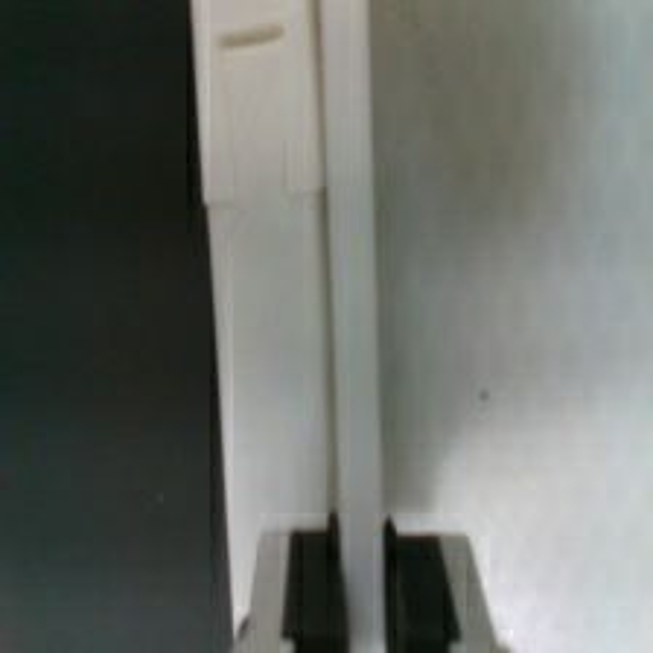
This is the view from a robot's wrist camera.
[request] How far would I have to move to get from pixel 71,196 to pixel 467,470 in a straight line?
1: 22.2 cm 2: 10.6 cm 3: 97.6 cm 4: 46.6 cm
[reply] 2
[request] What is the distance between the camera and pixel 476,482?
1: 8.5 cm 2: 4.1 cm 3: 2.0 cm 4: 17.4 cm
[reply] 1
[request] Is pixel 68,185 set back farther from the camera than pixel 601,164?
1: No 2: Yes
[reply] 2
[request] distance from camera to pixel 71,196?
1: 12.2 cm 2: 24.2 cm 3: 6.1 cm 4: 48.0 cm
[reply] 1
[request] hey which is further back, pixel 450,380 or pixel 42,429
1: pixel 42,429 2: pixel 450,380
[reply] 1
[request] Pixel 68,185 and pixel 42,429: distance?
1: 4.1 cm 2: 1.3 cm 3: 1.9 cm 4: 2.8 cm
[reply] 1
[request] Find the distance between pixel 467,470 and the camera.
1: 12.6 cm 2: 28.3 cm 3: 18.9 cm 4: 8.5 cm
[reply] 4
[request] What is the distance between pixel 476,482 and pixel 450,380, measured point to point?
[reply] 1.2 cm
